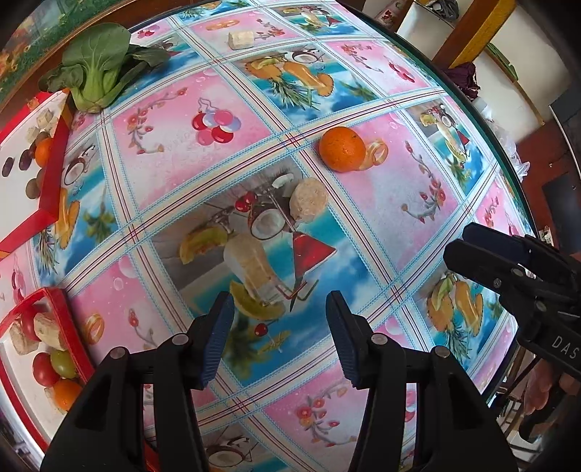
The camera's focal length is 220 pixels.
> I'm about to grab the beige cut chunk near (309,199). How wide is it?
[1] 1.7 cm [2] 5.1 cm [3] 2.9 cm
[3] 2.9 cm
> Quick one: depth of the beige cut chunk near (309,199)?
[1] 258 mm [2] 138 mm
[2] 138 mm
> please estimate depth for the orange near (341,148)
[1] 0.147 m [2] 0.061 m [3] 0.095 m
[1] 0.147 m
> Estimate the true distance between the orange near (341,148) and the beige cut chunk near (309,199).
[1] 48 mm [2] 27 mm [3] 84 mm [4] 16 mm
[1] 48 mm
